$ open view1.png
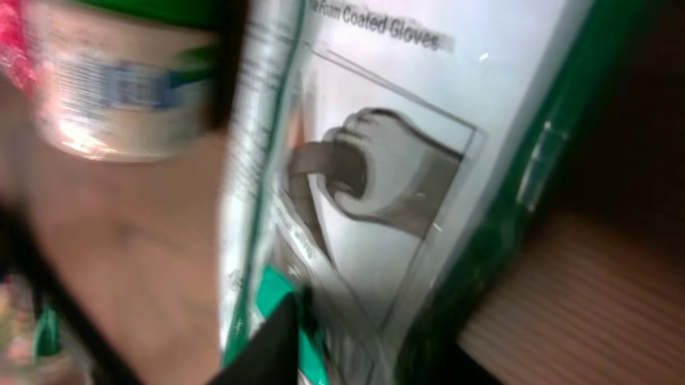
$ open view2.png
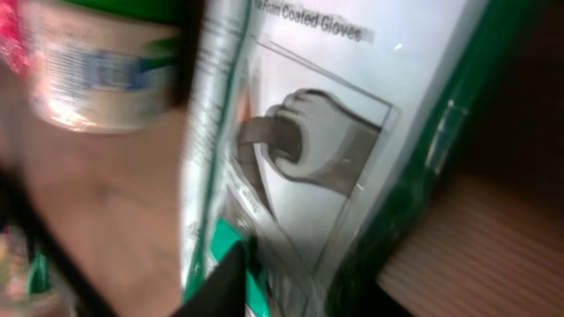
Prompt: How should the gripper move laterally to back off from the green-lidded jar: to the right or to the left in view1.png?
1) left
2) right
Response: 2

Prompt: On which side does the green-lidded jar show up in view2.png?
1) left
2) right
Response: 1

